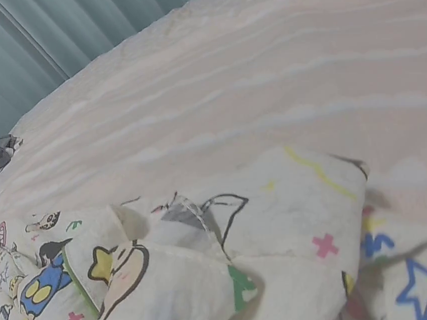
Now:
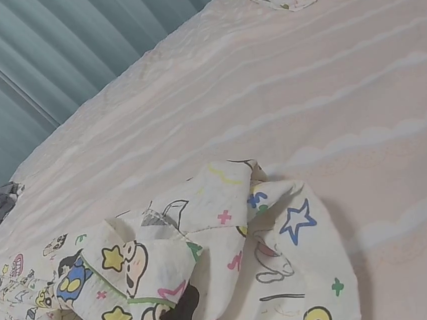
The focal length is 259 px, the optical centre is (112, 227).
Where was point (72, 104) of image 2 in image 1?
[85, 58]
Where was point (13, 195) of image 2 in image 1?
[9, 149]
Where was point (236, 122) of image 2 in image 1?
[302, 100]
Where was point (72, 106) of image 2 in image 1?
[84, 60]
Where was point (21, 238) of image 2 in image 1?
[10, 201]
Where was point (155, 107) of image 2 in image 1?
[185, 67]
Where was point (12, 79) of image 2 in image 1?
[23, 25]
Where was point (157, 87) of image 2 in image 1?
[187, 45]
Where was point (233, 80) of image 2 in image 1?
[292, 48]
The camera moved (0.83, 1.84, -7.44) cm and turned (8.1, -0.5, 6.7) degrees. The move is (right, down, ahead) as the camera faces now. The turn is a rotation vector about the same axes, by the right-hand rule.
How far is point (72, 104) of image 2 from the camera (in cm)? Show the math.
Same point in image 1: (85, 58)
Lens distortion: too large to triangulate
Estimated depth ≈ 165.9 cm
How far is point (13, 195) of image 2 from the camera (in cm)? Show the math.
Same point in image 1: (9, 149)
Lens distortion: too large to triangulate
Estimated depth ≈ 100.0 cm
